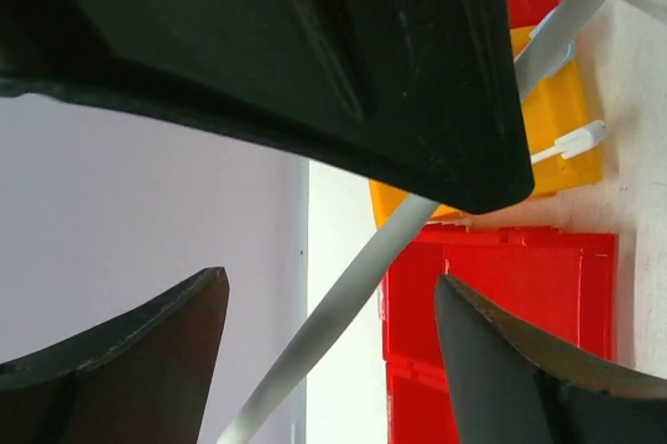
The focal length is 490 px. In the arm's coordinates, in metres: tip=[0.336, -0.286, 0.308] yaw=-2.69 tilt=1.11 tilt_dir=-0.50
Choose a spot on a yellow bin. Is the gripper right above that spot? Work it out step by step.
Yellow bin: at (555, 106)
Going straight down, the gripper lands at: (660, 235)
Offset right in the picture ≈ -0.057 m
Offset up in the picture ≈ 0.090 m
Picture right, in the arm's axes = (cos(yaw), sin(yaw)) = (cos(-2.69), sin(-2.69)) = (-0.900, -0.436)
Picture up, in the arm's axes = (-sin(yaw), cos(yaw)) = (0.436, -0.900)
Move = offset right * picture right + offset up * picture up = -0.057 * (-0.900, -0.436) + 0.090 * (0.436, -0.900) = (0.091, -0.056) m
Target = tip + move = (0.336, -0.286) + (0.091, -0.056) = (0.427, -0.342) m
Length of the move = sqrt(0.091^2 + (-0.056)^2) = 0.107 m
Lined up (within 0.02 m)? 0.107 >= 0.02, so no
